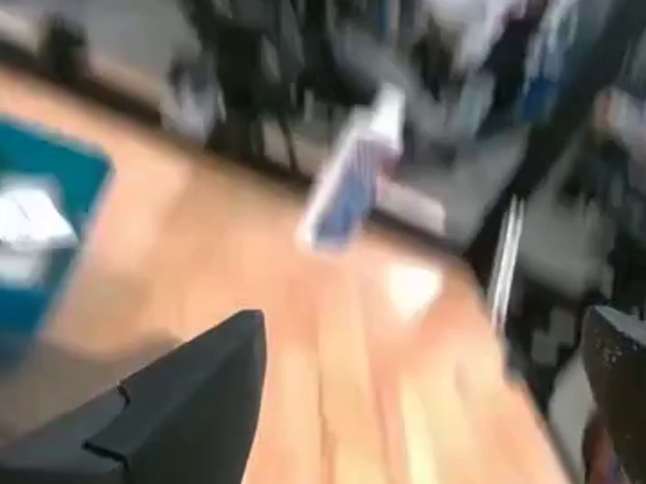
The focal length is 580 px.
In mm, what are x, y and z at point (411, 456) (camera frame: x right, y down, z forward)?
(65, 156, 425)

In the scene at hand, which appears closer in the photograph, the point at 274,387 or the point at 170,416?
the point at 170,416

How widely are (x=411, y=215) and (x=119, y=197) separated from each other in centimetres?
42.6

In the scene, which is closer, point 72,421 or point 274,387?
point 72,421

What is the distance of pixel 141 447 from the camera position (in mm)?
63

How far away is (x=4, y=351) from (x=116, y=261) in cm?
17.7

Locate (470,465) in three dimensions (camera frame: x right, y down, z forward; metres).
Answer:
(0.114, 0.172, 0.446)

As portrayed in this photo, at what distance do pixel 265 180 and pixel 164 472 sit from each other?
0.67 meters

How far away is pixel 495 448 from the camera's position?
475 millimetres

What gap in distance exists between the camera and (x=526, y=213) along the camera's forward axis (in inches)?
29.09

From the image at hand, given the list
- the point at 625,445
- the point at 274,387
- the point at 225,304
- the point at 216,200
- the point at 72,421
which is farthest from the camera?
the point at 216,200

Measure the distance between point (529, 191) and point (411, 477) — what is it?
443mm

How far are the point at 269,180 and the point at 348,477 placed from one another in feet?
1.39

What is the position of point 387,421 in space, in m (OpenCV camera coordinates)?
(0.050, 0.137, 0.447)

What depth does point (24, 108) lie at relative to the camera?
1.973ft

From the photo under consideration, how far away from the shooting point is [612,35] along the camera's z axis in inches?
25.31

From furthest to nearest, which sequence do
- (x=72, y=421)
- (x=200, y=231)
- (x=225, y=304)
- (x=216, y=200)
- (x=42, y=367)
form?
(x=216, y=200)
(x=200, y=231)
(x=225, y=304)
(x=42, y=367)
(x=72, y=421)

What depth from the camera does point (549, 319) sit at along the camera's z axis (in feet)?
2.67

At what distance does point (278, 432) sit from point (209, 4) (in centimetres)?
35.2

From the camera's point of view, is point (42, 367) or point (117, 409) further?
point (42, 367)

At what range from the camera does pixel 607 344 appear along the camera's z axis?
9.4cm

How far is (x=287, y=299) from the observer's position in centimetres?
52.6

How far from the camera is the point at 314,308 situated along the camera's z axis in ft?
1.75
